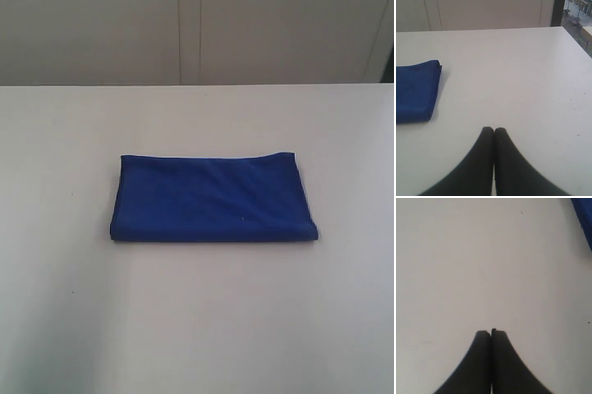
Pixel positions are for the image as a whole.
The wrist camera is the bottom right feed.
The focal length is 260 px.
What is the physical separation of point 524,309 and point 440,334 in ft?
0.352

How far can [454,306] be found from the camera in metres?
0.338

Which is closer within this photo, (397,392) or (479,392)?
(479,392)

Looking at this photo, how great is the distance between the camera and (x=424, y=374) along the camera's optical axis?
0.305 m

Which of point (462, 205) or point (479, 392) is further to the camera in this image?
point (462, 205)

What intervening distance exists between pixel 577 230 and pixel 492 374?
0.341 metres

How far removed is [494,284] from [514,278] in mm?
29

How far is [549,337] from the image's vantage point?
1.052 ft

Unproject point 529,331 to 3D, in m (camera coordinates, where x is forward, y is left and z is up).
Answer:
(0.324, -0.042, -0.043)

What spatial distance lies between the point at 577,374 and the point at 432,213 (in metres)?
0.299

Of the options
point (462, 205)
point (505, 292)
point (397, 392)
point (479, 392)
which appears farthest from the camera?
point (462, 205)

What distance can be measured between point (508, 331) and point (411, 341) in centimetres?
11.8

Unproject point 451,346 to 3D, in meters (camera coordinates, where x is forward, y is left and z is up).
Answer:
(0.317, 0.051, -0.060)

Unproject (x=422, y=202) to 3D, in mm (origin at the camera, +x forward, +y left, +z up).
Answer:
(409, 114, 148)

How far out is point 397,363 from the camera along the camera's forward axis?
0.310 meters

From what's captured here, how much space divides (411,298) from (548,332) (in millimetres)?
178

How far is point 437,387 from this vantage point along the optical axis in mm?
299

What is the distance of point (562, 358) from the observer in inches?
12.24

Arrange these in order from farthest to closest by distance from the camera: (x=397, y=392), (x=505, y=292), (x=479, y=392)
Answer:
(x=505, y=292) > (x=397, y=392) > (x=479, y=392)

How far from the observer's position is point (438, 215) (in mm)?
399

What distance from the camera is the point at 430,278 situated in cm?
35.5

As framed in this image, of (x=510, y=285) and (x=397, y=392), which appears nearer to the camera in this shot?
(x=397, y=392)

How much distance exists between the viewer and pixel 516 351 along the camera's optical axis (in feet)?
1.031
